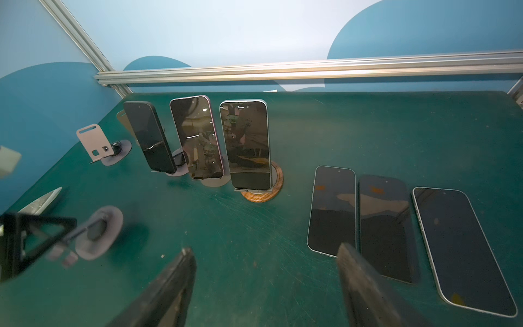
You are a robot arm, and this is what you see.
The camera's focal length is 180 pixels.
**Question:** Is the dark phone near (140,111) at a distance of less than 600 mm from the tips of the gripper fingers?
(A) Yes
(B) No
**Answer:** A

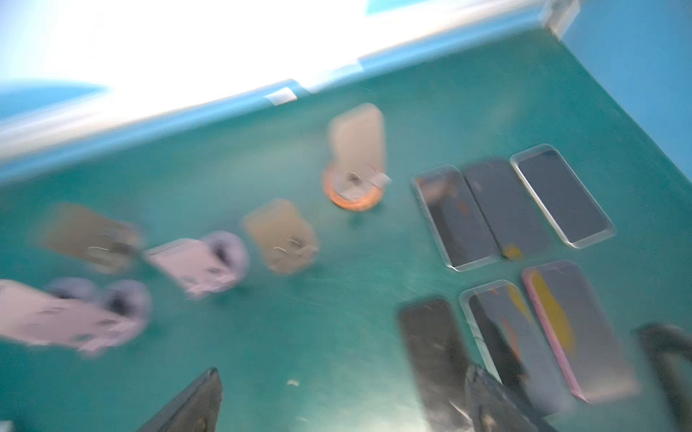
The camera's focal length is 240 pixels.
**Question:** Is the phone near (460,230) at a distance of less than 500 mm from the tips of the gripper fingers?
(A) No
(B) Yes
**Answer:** B

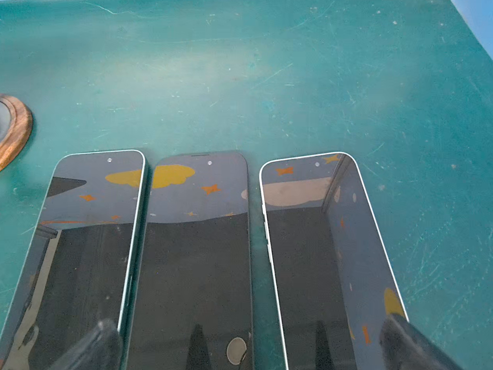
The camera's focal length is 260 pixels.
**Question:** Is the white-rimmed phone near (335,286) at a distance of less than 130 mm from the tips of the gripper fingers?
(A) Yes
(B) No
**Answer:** A

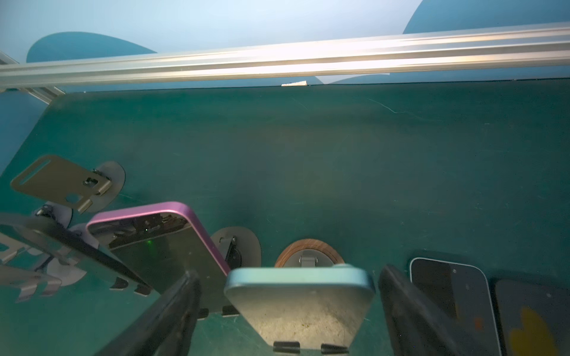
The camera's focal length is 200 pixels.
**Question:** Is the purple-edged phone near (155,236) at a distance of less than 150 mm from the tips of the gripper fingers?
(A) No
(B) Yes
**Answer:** B

